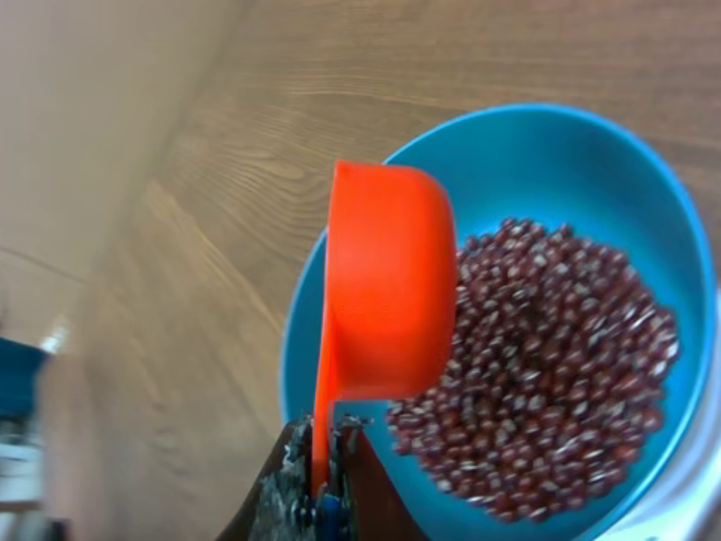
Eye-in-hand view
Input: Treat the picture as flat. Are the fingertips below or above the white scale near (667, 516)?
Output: above
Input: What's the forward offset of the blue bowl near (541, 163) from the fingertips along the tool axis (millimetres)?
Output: 127
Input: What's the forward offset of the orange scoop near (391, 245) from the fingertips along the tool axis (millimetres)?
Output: 24
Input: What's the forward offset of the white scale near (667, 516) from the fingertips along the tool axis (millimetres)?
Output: 47
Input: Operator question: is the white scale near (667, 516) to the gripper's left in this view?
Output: nope
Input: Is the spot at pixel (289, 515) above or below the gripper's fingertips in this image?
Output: below
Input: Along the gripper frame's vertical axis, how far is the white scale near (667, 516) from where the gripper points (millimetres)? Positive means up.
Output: -78
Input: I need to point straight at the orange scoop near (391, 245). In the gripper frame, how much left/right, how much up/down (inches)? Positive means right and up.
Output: +0.5, +1.3
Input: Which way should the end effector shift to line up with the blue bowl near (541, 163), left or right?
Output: right
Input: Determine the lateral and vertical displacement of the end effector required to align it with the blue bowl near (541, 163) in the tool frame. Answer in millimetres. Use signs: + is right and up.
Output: +83, +28
